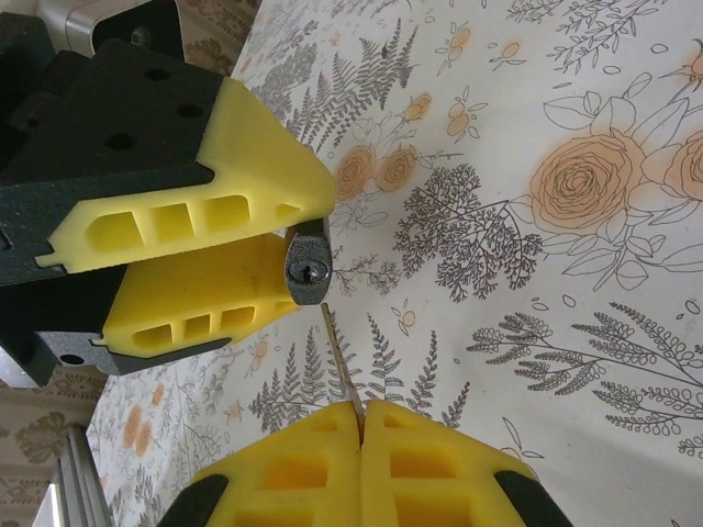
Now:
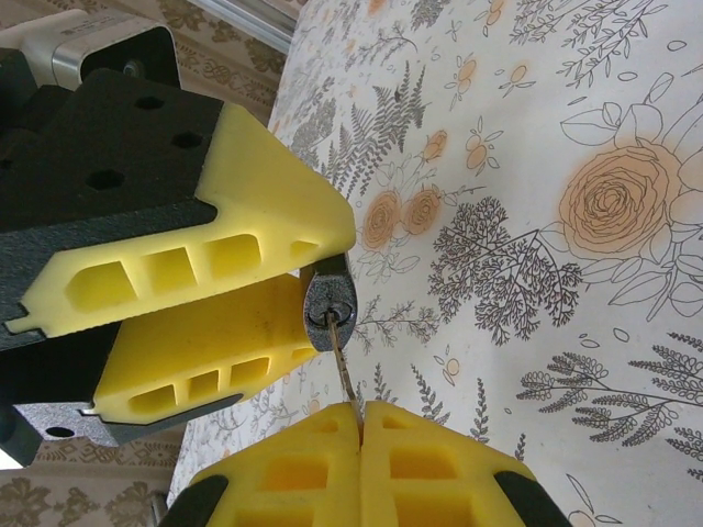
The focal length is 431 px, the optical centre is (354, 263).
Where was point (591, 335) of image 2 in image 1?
[542, 299]
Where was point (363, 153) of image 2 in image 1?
[341, 104]
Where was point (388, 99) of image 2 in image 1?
[374, 54]
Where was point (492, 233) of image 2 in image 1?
[464, 198]
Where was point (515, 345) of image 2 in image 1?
[472, 303]
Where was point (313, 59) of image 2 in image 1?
[296, 0]
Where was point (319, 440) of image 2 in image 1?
on the gripper
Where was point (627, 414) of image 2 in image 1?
[563, 368]
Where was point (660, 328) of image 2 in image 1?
[603, 298]
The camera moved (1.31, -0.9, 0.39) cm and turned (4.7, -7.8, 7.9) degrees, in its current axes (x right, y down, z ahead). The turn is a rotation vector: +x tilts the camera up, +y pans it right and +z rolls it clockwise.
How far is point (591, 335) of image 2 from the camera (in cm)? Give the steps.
In image 1: (542, 299)
Lens distortion: small
With the camera's turn undone = (542, 299) rotated by (-4.7, 7.8, -7.9) degrees = (625, 306)
Parallax in x = 625 - 591 = 34 px
Pixels from centre = 625 - 354 = 271 px
Depth = (focal length * move right - pixels from centre * move ahead) / parallax = (431 * 1.31 - 271 * 0.39) / 34 = (564.61 - 105.69) / 34 = 458.92 / 34 = 13.5 cm
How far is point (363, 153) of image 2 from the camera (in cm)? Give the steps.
In image 1: (341, 104)
Lens distortion: small
With the camera's turn undone = (341, 104) rotated by (-4.7, 7.8, -7.9) degrees = (380, 142)
Parallax in x = 380 - 363 = 17 px
Pixels from centre = 380 - 354 = 26 px
Depth = (focal length * move right - pixels from centre * move ahead) / parallax = (431 * 1.31 - 26 * 0.39) / 17 = (564.61 - 10.14) / 17 = 554.47 / 17 = 32.6 cm
